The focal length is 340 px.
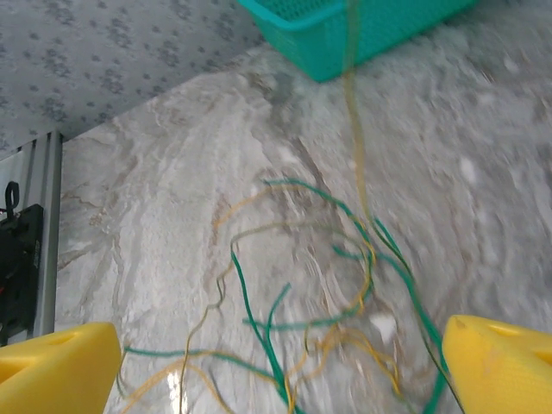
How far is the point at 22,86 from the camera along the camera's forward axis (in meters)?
0.561

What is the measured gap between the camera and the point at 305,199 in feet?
1.186

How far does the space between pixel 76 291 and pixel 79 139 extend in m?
0.319

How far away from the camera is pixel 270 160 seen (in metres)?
0.413

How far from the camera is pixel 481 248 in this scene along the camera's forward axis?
279 mm

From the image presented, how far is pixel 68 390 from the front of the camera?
73 mm

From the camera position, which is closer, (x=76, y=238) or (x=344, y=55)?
(x=76, y=238)

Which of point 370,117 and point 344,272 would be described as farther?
point 370,117

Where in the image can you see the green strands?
(249, 304)

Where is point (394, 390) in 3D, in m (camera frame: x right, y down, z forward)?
(0.083, 0.129, 0.235)

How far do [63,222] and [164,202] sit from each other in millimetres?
152

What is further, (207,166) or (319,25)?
(207,166)

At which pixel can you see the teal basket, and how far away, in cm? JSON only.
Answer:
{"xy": [362, 26], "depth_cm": 42.4}

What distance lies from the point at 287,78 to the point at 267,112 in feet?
0.260

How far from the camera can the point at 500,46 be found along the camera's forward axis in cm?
42.8

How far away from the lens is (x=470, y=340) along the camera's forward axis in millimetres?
82

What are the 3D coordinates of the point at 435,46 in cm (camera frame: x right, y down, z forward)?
(22.1, -22.4, 46.4)

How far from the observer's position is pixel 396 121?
397mm

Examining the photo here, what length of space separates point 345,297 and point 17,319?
34.7cm
